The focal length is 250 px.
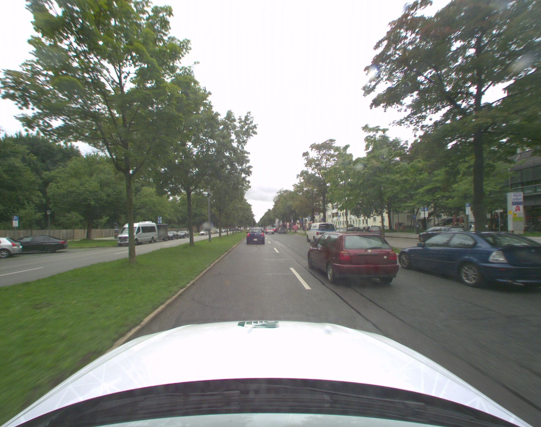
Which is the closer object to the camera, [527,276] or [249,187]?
[527,276]

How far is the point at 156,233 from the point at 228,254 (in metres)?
22.7

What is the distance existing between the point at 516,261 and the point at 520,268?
169 mm

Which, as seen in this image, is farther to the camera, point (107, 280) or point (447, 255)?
point (447, 255)

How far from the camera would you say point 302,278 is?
24.1 ft

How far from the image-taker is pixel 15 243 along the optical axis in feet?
53.8

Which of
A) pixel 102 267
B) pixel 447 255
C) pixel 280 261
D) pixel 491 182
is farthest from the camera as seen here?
pixel 491 182

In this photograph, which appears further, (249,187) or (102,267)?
(249,187)

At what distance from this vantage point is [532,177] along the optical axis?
3086cm

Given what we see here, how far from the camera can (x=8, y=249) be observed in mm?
15980

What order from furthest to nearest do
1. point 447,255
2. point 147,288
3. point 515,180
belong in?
point 515,180 → point 447,255 → point 147,288

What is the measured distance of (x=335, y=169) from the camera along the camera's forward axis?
22174 millimetres

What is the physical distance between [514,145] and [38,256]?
1090 inches

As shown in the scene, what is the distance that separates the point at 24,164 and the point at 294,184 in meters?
30.5

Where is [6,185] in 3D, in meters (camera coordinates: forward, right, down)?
(18.50, -20.85, -2.18)

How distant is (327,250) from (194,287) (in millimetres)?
3757

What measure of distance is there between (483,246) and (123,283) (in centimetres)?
890

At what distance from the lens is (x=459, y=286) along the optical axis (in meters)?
6.52

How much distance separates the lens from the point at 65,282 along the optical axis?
566 centimetres

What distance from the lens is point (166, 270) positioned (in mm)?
7595

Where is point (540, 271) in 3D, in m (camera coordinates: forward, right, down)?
(5.99, 6.03, 1.30)

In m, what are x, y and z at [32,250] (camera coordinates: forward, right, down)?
(18.61, -19.05, 2.91)

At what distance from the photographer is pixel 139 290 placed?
508 centimetres
